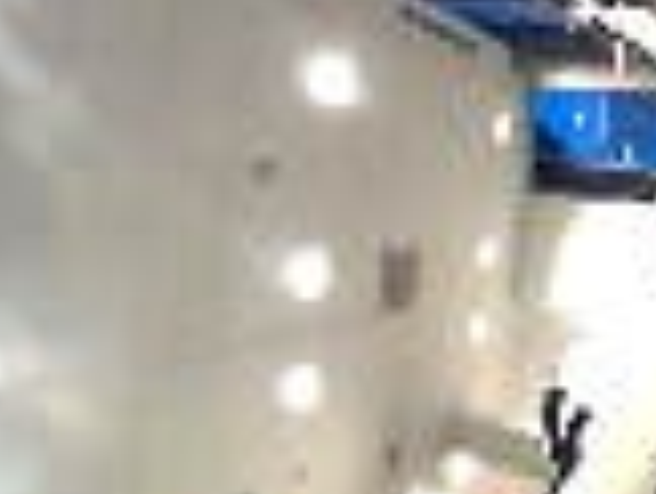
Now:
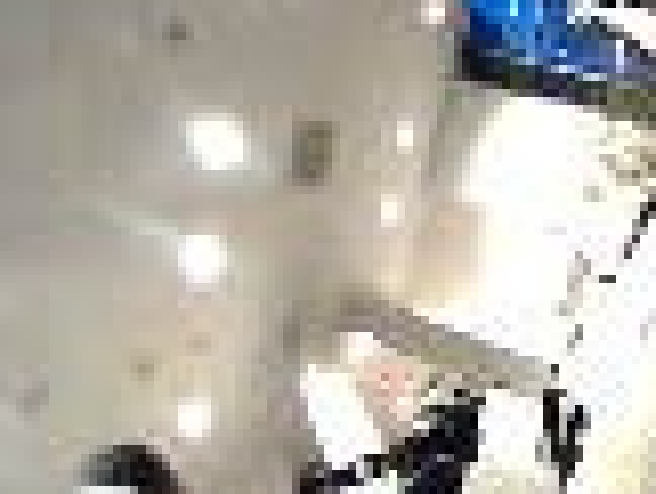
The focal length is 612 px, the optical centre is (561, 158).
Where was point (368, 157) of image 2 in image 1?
[453, 279]
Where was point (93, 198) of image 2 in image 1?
[188, 332]
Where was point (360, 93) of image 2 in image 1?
[440, 215]
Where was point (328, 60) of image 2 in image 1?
[407, 185]
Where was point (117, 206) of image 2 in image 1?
[213, 339]
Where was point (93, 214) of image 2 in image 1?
[189, 348]
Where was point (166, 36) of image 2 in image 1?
[252, 169]
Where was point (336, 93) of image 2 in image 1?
[418, 217]
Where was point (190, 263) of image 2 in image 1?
[288, 393]
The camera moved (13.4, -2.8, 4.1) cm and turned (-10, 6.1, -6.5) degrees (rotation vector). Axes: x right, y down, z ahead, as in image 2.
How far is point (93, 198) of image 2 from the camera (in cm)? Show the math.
In image 1: (188, 332)
Lens distortion: too large to triangulate
Depth ≈ 315.5 cm
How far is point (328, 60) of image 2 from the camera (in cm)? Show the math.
In image 1: (407, 185)
Lens distortion: too large to triangulate
Depth ≈ 491.0 cm
